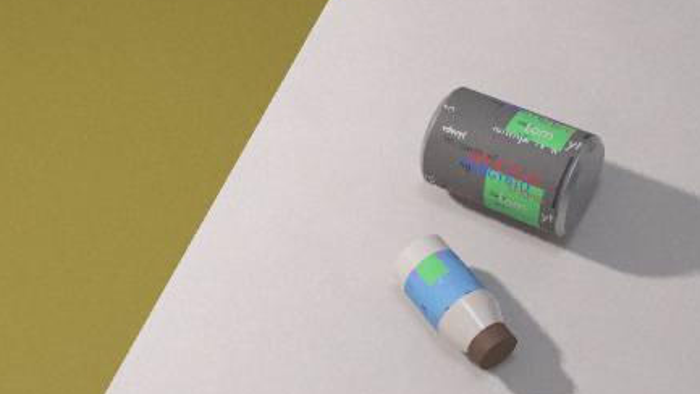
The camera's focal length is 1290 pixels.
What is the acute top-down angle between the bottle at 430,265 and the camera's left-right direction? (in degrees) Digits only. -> 57
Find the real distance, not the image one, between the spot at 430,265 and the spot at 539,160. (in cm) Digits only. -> 10
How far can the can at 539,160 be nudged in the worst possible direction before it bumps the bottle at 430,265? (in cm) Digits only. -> 4
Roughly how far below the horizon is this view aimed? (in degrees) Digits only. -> 55
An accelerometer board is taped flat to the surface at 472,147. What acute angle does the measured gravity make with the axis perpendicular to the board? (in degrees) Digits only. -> 36
